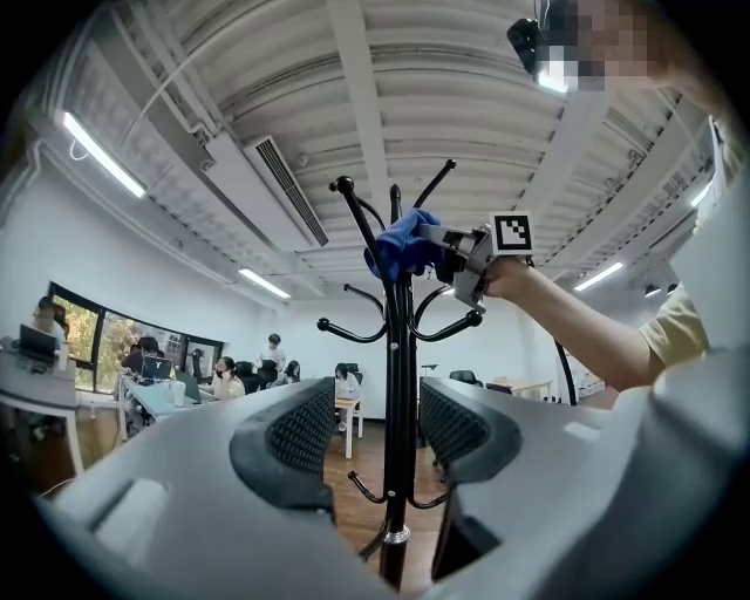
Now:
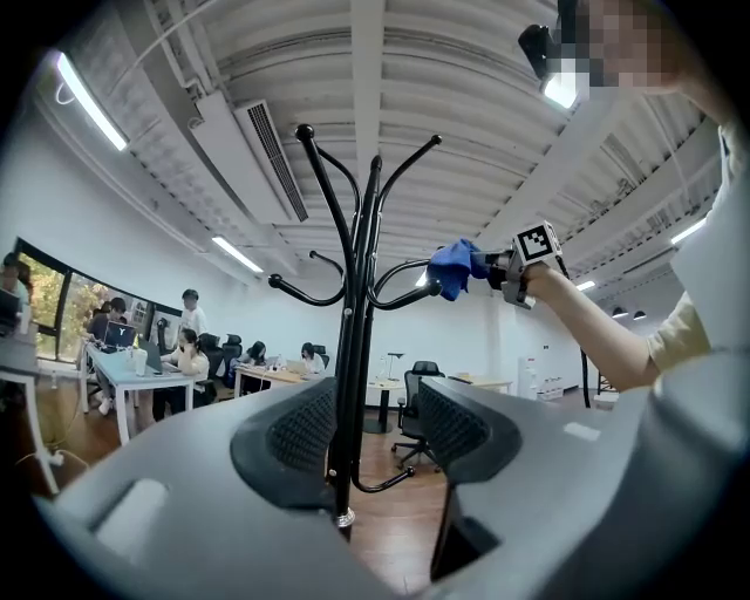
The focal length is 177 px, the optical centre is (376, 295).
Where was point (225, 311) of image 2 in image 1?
[256, 337]
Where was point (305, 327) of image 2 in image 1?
[336, 346]
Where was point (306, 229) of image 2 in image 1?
[328, 252]
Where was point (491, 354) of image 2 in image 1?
[527, 354]
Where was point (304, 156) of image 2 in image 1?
[316, 183]
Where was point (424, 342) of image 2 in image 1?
[460, 352]
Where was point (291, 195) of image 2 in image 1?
[309, 222]
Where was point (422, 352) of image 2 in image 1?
[458, 361]
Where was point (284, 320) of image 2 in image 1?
[314, 341]
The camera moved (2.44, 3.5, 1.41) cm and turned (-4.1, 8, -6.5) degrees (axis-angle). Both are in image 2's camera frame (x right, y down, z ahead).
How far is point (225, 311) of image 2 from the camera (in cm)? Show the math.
Match in image 1: (256, 337)
Lens distortion: too large to triangulate
Depth by eye ≈ 335.2 cm
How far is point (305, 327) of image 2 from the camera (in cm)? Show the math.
Match in image 1: (336, 346)
Lens distortion: small
Without the rotation = (336, 346) rotated by (4.1, -8, 6.5) degrees = (305, 328)
Parallax in y = 328 - 327 = 1 px, too small to triangulate
Depth by eye ≈ 337.0 cm
